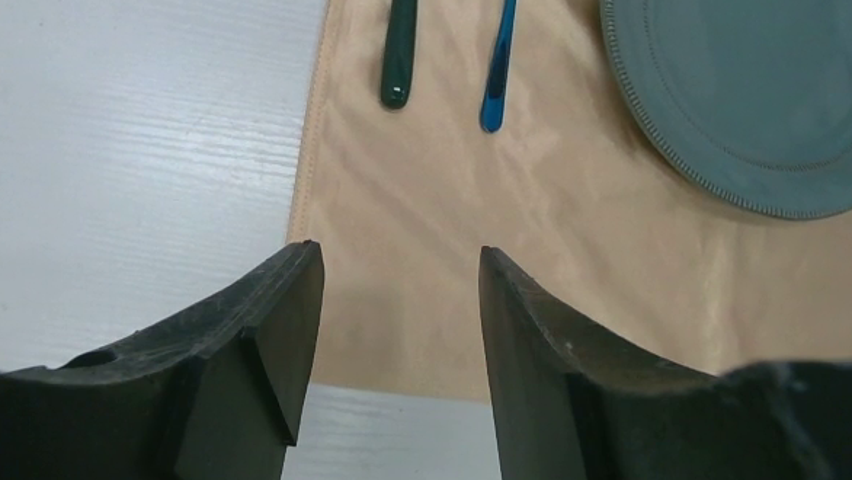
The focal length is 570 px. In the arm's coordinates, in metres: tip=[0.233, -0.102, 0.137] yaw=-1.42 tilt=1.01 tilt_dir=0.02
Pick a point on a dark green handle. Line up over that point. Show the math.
Dark green handle: at (403, 18)
Going straight down, the gripper lands at: (356, 253)
Gap right in the image ≈ 0.021 m
Gap up in the image ≈ 0.115 m
Image right, in the arm's axes = (cos(yaw), sin(yaw)) = (cos(-1.42), sin(-1.42)) = (0.150, -0.989)
Image up, in the arm's axes = (-sin(yaw), cos(yaw)) = (0.989, 0.150)
Move = gap right × image right + gap up × image up = 0.021 × (0.150, -0.989) + 0.115 × (0.989, 0.150) = (0.117, -0.004) m
Target = tip + move = (0.233, -0.102) + (0.117, -0.004) = (0.350, -0.106) m
Length of the move = √(0.117² + (-0.004)²) = 0.117 m
Lined up before the move (within 0.02 m)? 0.117 ≥ 0.02, so no
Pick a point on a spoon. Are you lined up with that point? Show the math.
Spoon: at (496, 76)
Going straight down, the gripper lands at: (356, 253)
Gap right in the image ≈ 0.069 m
Gap up in the image ≈ 0.091 m
Image right, in the arm's axes = (cos(yaw), sin(yaw)) = (cos(-1.42), sin(-1.42)) = (0.150, -0.989)
Image up, in the arm's axes = (-sin(yaw), cos(yaw)) = (0.989, 0.150)
Move = gap right × image right + gap up × image up = 0.069 × (0.150, -0.989) + 0.091 × (0.989, 0.150) = (0.100, -0.055) m
Target = tip + move = (0.233, -0.102) + (0.100, -0.055) = (0.333, -0.157) m
Length of the move = √(0.100² + (-0.055)²) = 0.114 m
Lined up (within 0.02 m)? 0.114 ≥ 0.02, so no
